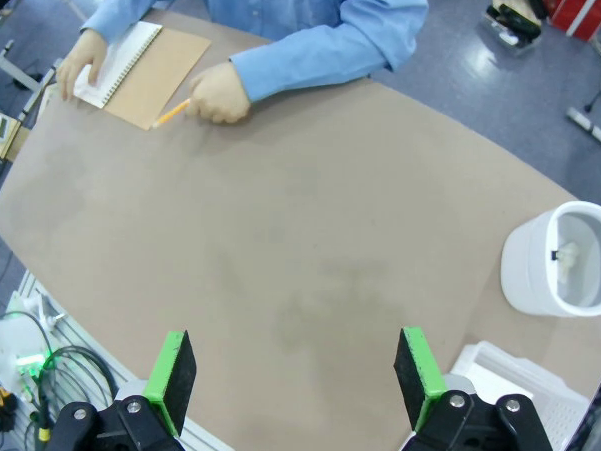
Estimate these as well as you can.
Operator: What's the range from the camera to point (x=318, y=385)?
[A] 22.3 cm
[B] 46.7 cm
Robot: [B] 46.7 cm
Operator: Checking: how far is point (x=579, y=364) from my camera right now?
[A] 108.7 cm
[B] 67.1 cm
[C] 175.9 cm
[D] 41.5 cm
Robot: [D] 41.5 cm
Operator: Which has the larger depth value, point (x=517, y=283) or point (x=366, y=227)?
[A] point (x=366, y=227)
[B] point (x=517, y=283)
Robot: [A] point (x=366, y=227)
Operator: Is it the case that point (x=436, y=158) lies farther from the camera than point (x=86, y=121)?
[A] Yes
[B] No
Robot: [B] No
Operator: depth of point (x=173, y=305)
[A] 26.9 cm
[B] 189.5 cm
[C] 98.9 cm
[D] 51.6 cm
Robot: [D] 51.6 cm
